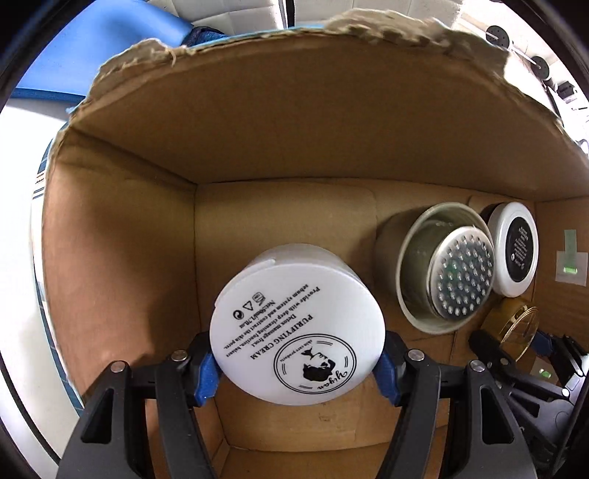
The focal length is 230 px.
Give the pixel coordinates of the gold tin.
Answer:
[515,327]

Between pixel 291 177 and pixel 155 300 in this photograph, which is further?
pixel 291 177

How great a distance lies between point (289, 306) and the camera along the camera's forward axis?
0.251 feet

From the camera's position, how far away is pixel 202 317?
140mm

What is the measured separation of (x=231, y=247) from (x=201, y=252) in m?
0.021

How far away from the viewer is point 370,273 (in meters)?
0.132

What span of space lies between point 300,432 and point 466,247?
0.182 metres

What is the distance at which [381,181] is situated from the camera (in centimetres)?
12.7

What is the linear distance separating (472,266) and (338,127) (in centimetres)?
8.5

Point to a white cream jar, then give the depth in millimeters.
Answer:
(294, 331), 78 millimeters

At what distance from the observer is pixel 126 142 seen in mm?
64

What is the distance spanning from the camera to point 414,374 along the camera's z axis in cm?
6.4

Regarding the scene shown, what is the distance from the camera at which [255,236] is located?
0.437ft

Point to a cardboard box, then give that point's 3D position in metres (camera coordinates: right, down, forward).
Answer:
(122,235), at (-0.074, -0.006, 0.075)

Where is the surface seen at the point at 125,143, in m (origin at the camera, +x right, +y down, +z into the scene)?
(-0.069, -0.043, 0.065)

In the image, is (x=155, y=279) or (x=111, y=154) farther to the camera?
(x=155, y=279)

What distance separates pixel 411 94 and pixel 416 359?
0.303 ft

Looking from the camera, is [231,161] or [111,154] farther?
[231,161]

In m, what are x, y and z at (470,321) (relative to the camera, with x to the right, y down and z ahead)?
(0.139, 0.056, 0.133)

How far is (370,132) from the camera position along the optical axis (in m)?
0.077
